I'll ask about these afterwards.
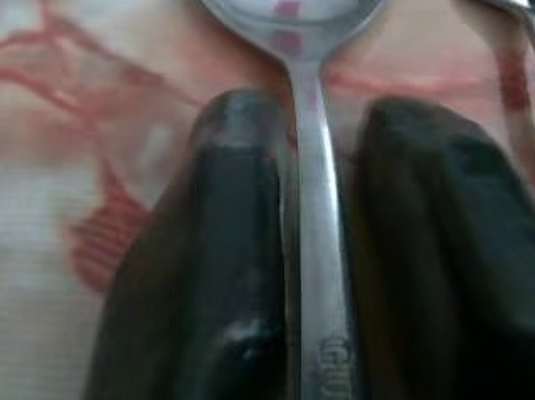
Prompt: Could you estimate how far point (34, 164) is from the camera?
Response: 0.10 meters.

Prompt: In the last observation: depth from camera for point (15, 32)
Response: 0.12 meters.

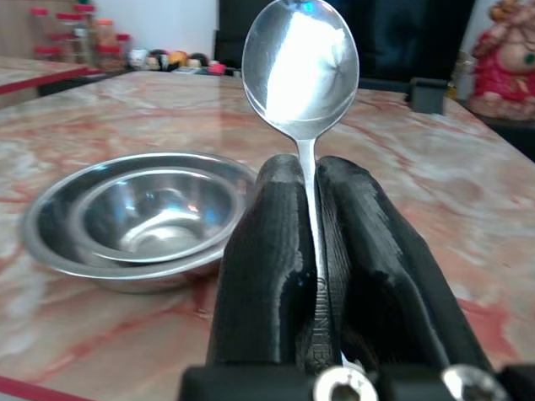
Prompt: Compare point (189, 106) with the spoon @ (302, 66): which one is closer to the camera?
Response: The spoon @ (302, 66).

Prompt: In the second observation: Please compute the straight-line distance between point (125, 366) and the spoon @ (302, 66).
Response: 0.17 meters.

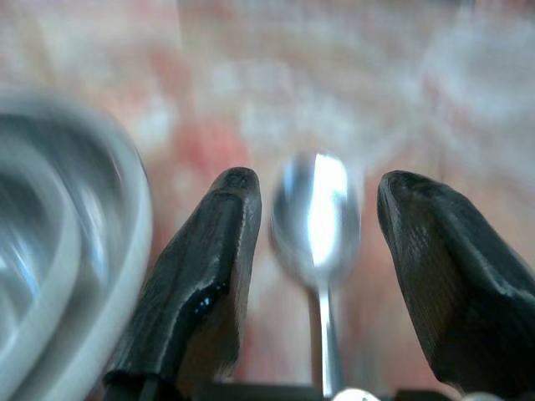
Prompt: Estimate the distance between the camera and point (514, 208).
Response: 0.18 meters.

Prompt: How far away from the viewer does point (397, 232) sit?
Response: 0.08 meters.

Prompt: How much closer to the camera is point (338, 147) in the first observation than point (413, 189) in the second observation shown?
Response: 0.26 meters.

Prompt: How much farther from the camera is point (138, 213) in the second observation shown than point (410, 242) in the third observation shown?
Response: 0.17 meters.

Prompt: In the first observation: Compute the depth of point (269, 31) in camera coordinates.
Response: 0.11 meters.

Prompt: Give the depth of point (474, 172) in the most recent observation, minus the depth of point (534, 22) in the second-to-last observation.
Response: -0.95 meters.

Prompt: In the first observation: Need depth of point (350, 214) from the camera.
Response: 0.10 meters.

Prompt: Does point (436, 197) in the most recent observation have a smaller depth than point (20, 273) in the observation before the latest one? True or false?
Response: True.

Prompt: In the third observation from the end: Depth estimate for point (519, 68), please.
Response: 0.12 meters.

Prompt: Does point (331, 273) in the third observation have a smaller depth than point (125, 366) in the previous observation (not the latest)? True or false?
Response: True.

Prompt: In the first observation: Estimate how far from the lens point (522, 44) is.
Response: 0.12 meters.

